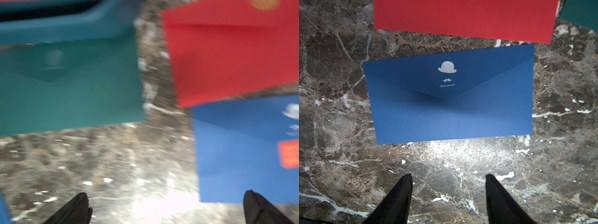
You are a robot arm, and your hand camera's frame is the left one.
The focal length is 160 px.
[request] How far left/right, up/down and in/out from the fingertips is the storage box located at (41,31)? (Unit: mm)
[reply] left: 123 millimeters, up: 83 millimeters, forward: 104 millimeters
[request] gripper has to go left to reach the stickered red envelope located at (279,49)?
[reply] no
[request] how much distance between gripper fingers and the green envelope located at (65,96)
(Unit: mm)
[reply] about 188 millimeters
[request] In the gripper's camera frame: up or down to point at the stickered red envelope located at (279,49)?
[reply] up
